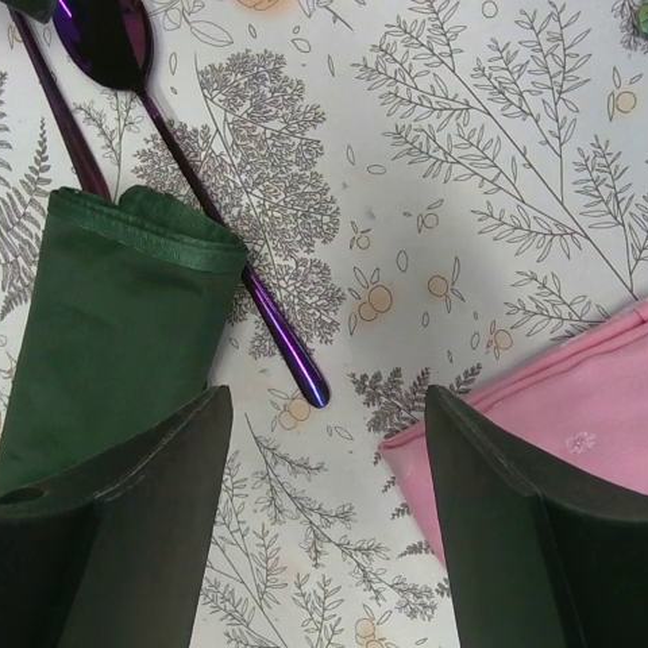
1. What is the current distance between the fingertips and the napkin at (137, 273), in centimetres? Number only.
10.2
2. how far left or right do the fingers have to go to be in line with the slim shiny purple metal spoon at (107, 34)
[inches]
left by 3.7
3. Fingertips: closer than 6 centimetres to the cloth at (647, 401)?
nope
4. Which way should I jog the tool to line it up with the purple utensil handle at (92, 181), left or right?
left
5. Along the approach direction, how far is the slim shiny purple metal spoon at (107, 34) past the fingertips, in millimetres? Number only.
154
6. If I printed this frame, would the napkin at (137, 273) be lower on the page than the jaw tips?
nope
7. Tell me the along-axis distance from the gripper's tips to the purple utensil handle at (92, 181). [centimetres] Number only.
12.2
